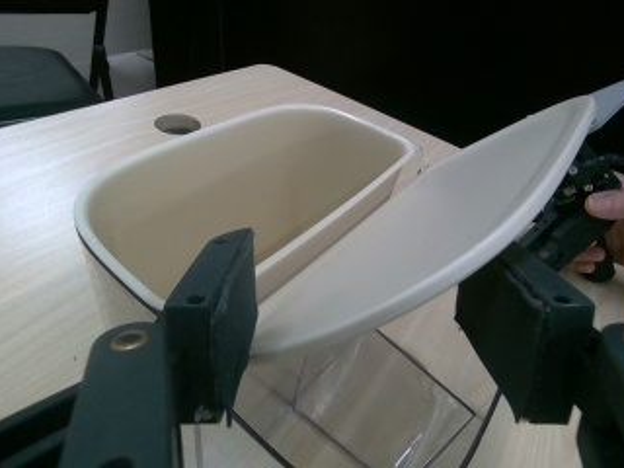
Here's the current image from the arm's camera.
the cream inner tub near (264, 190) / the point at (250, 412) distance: 12 centimetres
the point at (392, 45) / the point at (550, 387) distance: 93 centimetres
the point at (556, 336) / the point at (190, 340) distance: 6 centimetres
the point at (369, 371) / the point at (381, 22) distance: 82 centimetres
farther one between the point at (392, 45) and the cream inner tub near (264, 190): the point at (392, 45)
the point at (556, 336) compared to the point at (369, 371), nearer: the point at (556, 336)
